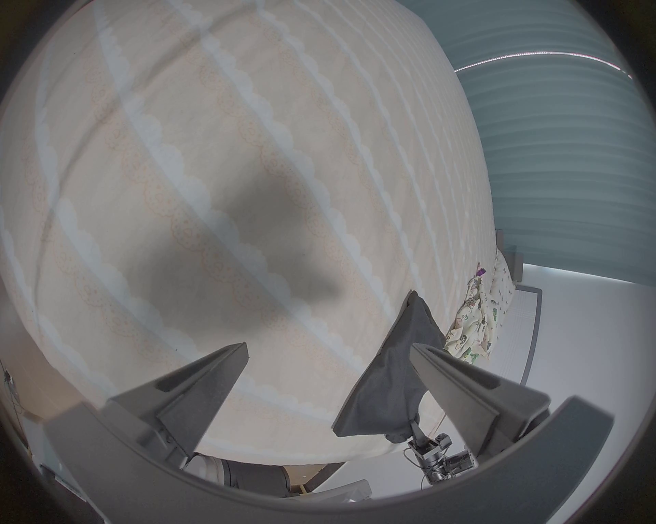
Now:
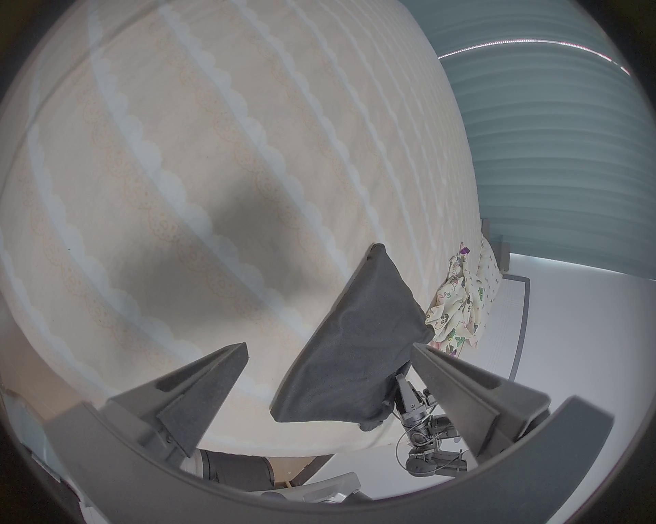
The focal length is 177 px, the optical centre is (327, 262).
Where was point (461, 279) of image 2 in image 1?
[477, 301]
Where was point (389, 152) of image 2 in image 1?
[428, 208]
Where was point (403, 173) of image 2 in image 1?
[437, 223]
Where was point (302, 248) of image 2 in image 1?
[368, 311]
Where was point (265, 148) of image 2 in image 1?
[346, 237]
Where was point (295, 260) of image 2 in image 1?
[363, 322]
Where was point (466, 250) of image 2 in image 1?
[483, 271]
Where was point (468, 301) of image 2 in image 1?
[483, 321]
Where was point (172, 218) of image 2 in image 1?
[280, 311]
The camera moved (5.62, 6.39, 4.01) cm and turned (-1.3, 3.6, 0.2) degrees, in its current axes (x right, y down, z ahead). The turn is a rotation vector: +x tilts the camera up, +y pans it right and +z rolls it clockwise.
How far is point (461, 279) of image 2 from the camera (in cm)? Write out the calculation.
In image 1: (477, 301)
Lens distortion: too large to triangulate
Estimated depth ≈ 45.8 cm
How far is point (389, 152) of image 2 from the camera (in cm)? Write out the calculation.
In image 1: (428, 208)
Lens distortion: too large to triangulate
Estimated depth ≈ 22.0 cm
